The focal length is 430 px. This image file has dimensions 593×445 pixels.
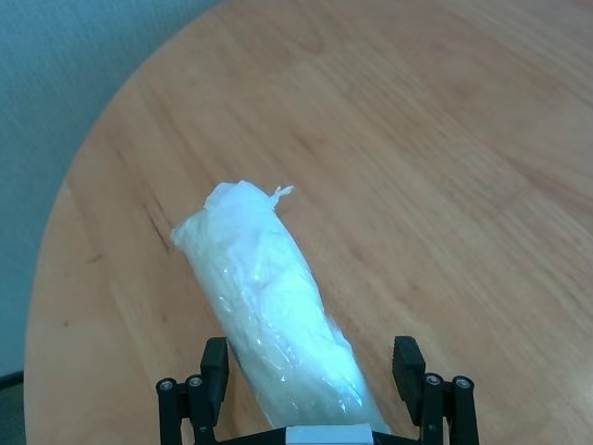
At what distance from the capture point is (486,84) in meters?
0.289

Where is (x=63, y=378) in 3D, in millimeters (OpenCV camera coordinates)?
(-109, 73, 194)

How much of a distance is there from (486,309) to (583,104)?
16.4 centimetres

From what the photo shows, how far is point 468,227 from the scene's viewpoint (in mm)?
230

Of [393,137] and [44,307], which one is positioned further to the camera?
[393,137]

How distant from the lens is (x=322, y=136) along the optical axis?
26.9 centimetres

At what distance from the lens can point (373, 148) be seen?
26.2cm

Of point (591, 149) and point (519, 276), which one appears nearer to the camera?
point (519, 276)

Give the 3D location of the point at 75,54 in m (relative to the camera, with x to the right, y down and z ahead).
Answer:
(-0.205, -0.155, 0.388)

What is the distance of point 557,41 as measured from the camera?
0.309 meters

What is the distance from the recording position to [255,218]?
188 millimetres

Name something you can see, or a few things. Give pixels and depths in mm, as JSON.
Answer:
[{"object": "sandbag", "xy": [269, 300], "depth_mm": 166}]

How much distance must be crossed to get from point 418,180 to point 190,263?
0.136 m

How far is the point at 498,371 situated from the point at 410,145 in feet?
0.446

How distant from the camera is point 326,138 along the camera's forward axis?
0.268 meters

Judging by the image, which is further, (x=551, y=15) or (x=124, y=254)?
(x=551, y=15)

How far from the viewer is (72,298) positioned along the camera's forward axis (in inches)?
8.46

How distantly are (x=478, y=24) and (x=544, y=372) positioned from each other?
10.04 inches
